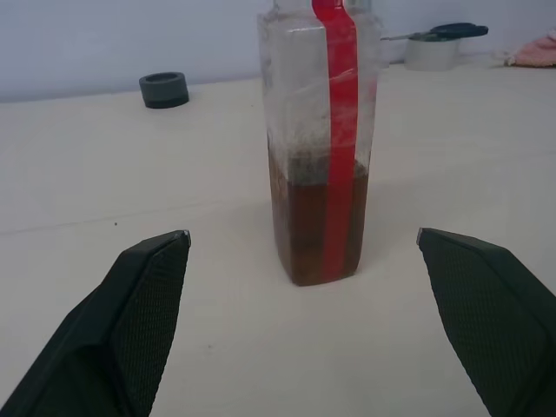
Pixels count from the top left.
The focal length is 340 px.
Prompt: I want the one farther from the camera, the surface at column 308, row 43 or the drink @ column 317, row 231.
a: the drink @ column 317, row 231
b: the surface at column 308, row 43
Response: a

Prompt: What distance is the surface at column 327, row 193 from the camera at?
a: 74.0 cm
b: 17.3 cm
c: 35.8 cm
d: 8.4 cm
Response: b

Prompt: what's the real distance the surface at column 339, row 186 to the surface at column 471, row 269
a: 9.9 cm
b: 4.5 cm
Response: a

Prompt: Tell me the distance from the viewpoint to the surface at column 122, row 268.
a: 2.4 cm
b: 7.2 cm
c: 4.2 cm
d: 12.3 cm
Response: b

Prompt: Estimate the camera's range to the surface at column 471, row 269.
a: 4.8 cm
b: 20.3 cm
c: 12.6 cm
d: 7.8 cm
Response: d

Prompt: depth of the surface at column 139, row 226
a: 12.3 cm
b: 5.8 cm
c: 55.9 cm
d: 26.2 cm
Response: d

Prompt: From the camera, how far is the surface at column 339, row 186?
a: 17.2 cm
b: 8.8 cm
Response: a

